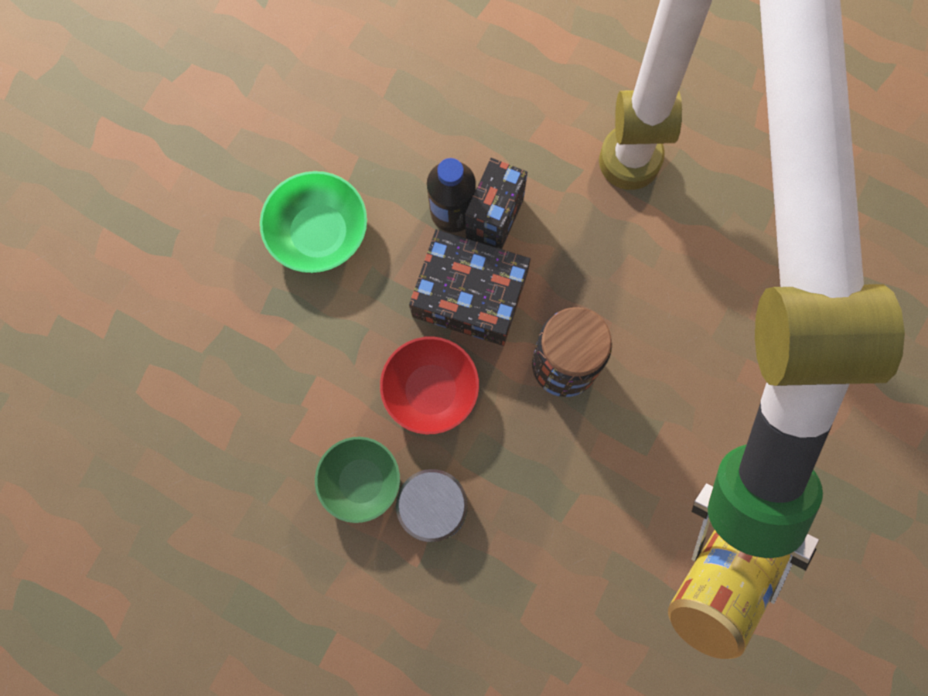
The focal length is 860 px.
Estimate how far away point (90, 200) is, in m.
1.145
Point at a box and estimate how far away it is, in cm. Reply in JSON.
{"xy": [469, 287], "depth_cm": 104.8}
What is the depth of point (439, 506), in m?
1.017
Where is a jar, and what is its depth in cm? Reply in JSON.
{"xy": [571, 351], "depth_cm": 95.1}
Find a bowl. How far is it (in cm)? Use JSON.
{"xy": [356, 479], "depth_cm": 105.6}
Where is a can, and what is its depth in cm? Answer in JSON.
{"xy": [431, 505], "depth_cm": 101.7}
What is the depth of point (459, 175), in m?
1.008
